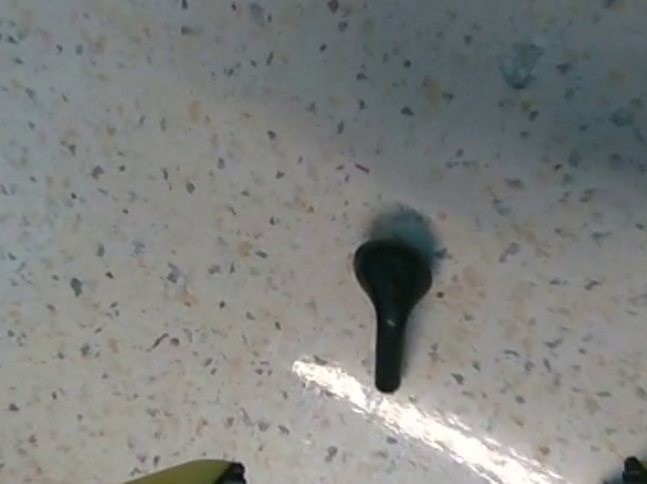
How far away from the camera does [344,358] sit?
6.41 inches

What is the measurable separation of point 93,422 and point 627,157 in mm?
141

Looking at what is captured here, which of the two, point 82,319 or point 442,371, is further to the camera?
point 82,319

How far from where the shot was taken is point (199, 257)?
172 mm

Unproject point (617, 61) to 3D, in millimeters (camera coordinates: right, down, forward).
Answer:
(55, -34, 131)

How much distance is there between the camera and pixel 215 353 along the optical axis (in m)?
0.175

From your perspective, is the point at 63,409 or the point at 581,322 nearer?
the point at 581,322

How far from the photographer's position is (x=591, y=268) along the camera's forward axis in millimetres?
139

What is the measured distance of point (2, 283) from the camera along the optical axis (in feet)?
0.637

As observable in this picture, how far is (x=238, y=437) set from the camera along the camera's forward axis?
0.176 m

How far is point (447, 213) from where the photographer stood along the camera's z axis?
14.8 cm

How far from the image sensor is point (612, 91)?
13.2 cm

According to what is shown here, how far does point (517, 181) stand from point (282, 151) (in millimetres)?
50

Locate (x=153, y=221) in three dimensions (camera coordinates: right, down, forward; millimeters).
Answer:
(-38, -5, 174)

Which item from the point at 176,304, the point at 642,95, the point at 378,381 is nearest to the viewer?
the point at 642,95

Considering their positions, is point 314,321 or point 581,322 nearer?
point 581,322

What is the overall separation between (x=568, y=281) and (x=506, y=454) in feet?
0.131

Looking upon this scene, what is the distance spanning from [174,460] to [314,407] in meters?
0.041

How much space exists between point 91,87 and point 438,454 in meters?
0.113

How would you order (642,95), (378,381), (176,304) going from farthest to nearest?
(176,304)
(378,381)
(642,95)

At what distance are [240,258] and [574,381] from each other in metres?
0.076

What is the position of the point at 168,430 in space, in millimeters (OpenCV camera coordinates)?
(-36, 45, 183)

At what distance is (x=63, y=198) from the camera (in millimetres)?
183
